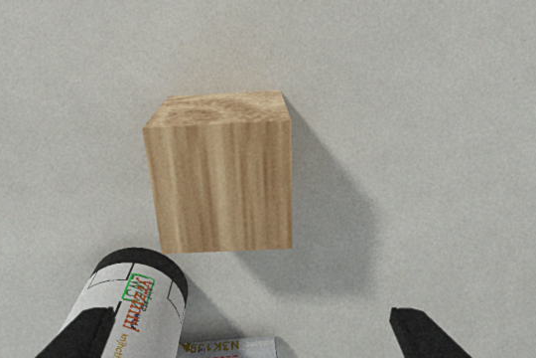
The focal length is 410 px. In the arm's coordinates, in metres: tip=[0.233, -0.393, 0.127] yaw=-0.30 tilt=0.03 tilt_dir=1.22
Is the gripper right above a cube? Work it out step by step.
Cube: at (221, 172)
Going straight down, the gripper lands at: (249, 203)
Gap right in the picture ≈ -0.010 m
Gap up in the picture ≈ 0.013 m
Picture right, in the arm's axes = (cos(yaw), sin(yaw)) = (cos(-0.30), sin(-0.30)) = (0.955, -0.296)
Picture up, in the arm's axes = (-sin(yaw), cos(yaw)) = (0.296, 0.955)
Move = gap right · picture right + gap up · picture up = -0.010 · (0.955, -0.296) + 0.013 · (0.296, 0.955) = (-0.006, 0.015) m
Target = tip + move = (0.233, -0.393) + (-0.006, 0.015) = (0.227, -0.378) m
Distance to move = √((-0.006)² + 0.015²) = 0.016 m
Lined up (within 0.02 m)? 0.016 < 0.02, so yes
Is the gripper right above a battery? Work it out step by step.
Battery: at (230, 348)
Going straight down, the gripper lands at: (249, 203)
Gap right in the picture ≈ -0.011 m
Gap up in the picture ≈ -0.116 m
Picture right, in the arm's axes = (cos(yaw), sin(yaw)) = (cos(-0.30), sin(-0.30)) = (0.955, -0.296)
Picture up, in the arm's axes = (-sin(yaw), cos(yaw)) = (0.296, 0.955)
Move = gap right · picture right + gap up · picture up = -0.011 · (0.955, -0.296) + (-0.116) · (0.296, 0.955) = (-0.045, -0.108) m
Target = tip + move = (0.233, -0.393) + (-0.045, -0.108) = (0.188, -0.501) m
Distance to move = √((-0.045)² + (-0.108)²) = 0.117 m
Lined up (within 0.02 m)? 0.117 ≥ 0.02, so no
